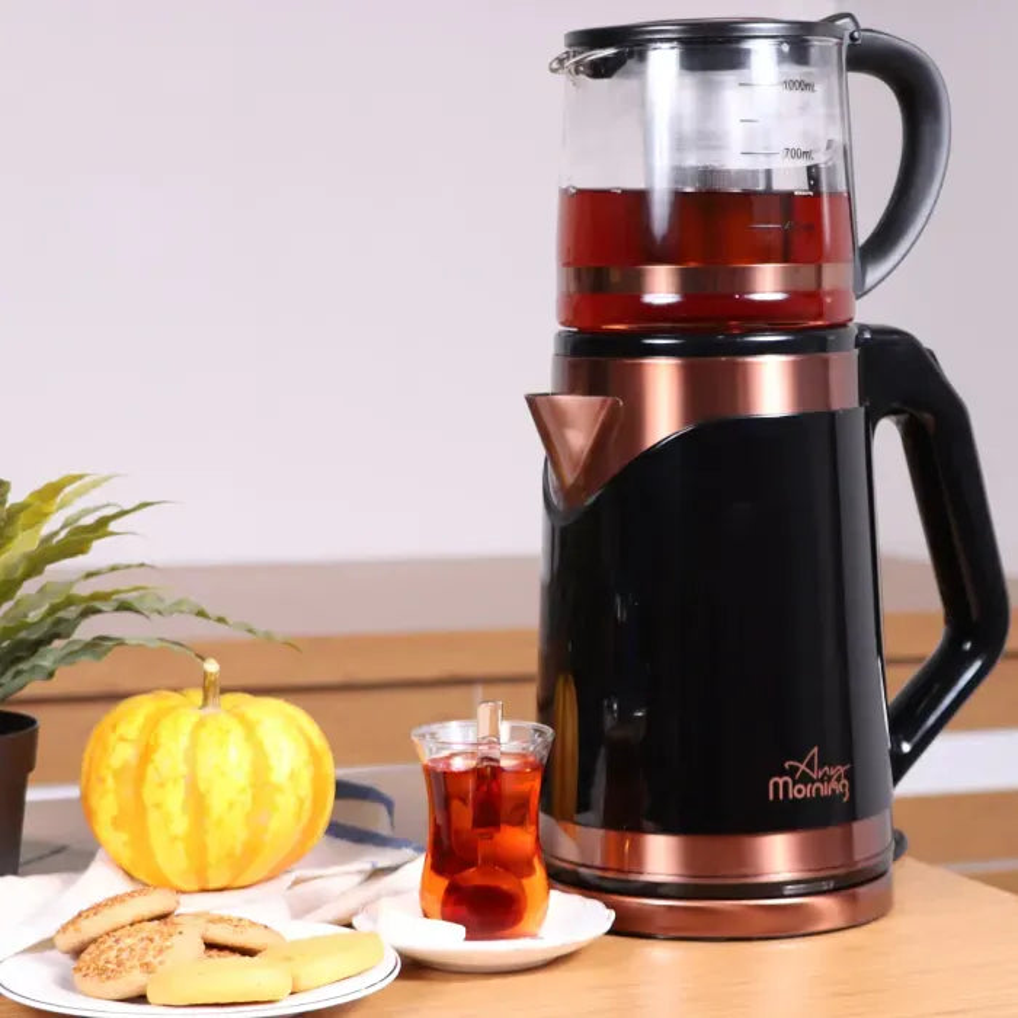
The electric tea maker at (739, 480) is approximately 17.9cm in width.
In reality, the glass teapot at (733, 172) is 17.0cm wide.
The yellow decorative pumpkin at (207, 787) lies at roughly 119.4cm from the camera.
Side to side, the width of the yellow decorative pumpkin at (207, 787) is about 10.9cm.
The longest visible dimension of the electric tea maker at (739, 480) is 38.0cm.
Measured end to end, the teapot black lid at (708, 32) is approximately 12.1cm.
